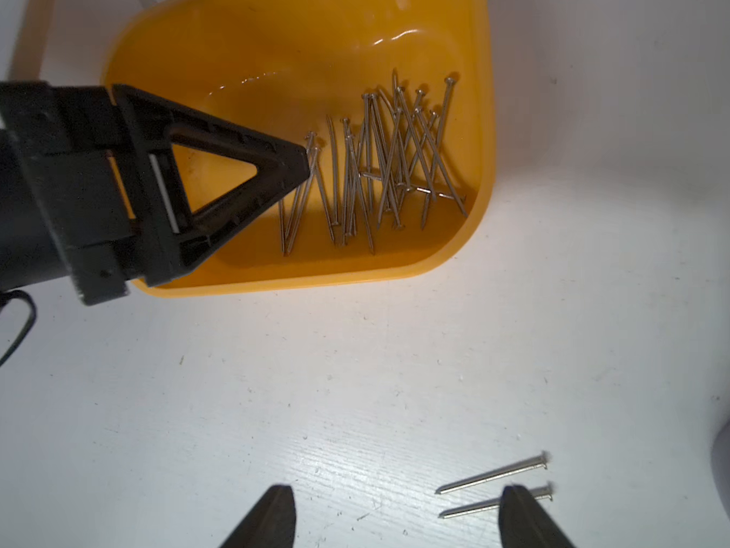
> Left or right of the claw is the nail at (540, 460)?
right
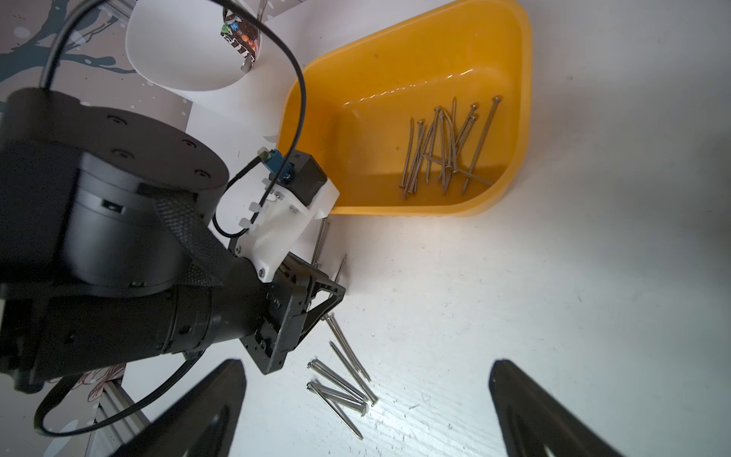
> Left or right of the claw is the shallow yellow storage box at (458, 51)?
right
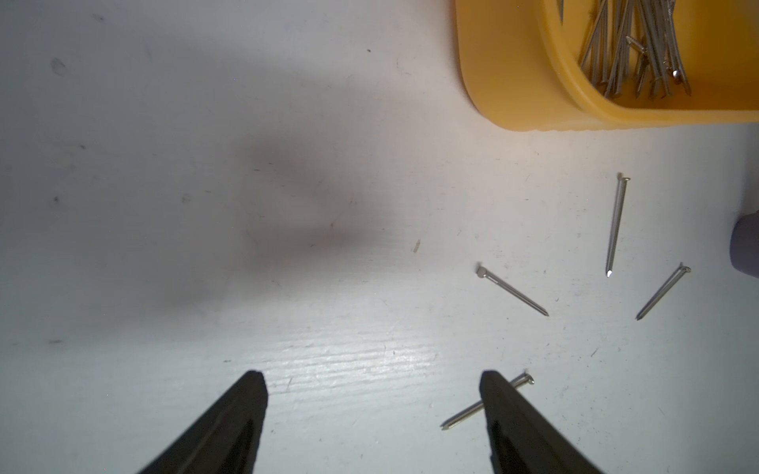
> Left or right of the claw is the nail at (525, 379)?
right
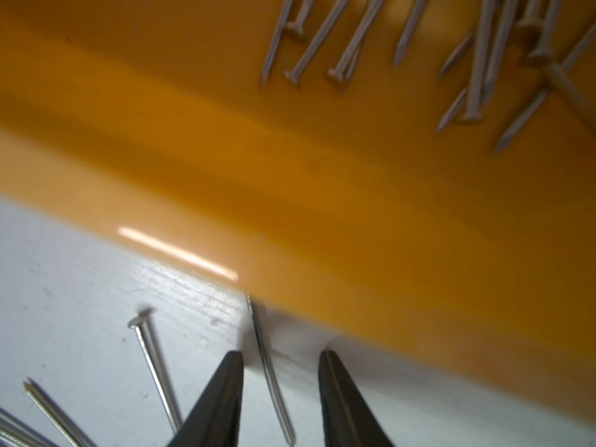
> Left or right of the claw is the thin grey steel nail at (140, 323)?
left
